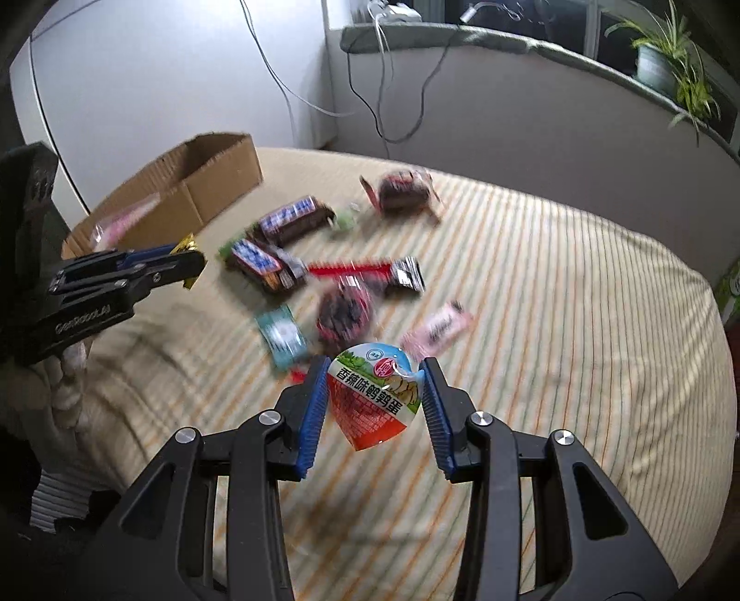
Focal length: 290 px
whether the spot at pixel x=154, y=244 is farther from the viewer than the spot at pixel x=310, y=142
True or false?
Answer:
False.
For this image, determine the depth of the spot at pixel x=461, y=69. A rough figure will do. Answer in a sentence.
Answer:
Relative to the camera, the spot at pixel x=461, y=69 sits at a depth of 16 in.
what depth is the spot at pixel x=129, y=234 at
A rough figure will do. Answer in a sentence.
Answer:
Measured from the camera, the spot at pixel x=129, y=234 is 7 in away.
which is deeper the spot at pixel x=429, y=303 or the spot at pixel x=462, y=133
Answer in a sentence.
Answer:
Of the spot at pixel x=429, y=303 and the spot at pixel x=462, y=133, the more distant from the viewpoint is the spot at pixel x=462, y=133.
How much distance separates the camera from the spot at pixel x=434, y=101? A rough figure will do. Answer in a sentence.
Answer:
The distance from the camera to the spot at pixel x=434, y=101 is 20 in.
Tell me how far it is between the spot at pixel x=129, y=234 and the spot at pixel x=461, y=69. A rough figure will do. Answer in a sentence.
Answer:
The spot at pixel x=461, y=69 lies at a distance from the spot at pixel x=129, y=234 of about 24 in.
